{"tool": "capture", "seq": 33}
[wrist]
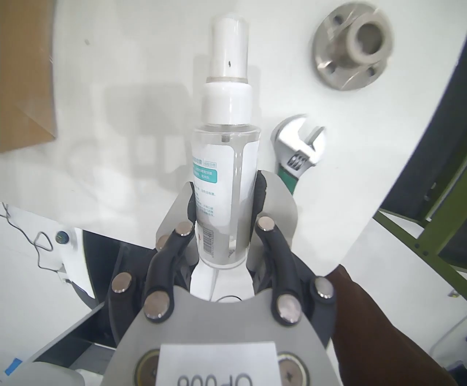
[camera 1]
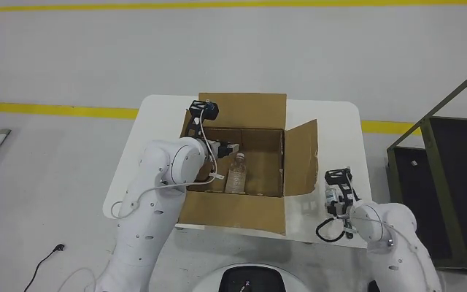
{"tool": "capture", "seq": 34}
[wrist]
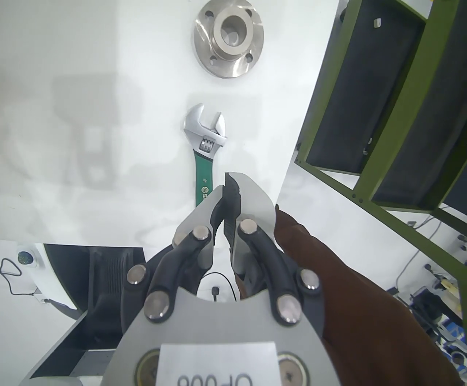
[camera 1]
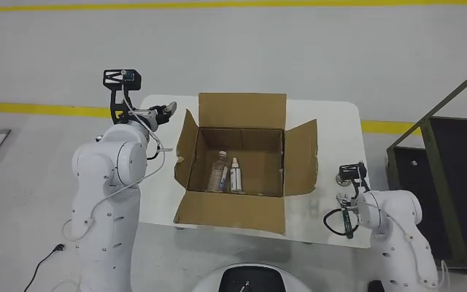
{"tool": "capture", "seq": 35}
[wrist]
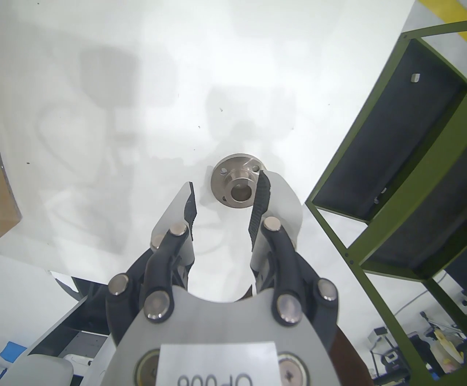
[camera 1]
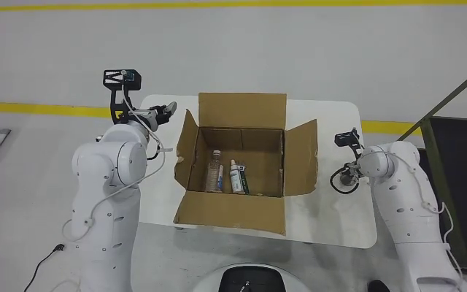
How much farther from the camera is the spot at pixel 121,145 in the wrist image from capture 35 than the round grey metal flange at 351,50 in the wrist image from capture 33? 0.051 m
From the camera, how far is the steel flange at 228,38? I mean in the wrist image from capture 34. roughly 0.133 m
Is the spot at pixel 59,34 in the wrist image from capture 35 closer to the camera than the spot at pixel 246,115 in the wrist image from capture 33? no
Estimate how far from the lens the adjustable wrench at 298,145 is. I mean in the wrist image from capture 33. roughly 0.141 m
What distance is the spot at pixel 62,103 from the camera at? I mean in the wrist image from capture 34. roughly 0.142 m
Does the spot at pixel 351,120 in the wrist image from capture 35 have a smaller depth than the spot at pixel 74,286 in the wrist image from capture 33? yes
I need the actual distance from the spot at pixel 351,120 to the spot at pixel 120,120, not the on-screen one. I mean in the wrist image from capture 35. roughly 0.193 m
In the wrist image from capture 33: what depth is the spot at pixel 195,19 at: roughly 0.118 m
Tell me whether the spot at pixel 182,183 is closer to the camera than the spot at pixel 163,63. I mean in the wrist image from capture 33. no
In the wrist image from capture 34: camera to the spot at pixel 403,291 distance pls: roughly 1.702 m
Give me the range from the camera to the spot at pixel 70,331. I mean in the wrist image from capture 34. roughly 0.506 m
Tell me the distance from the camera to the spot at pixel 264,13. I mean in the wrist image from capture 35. roughly 0.107 m
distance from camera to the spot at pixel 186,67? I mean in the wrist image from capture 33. roughly 0.132 m
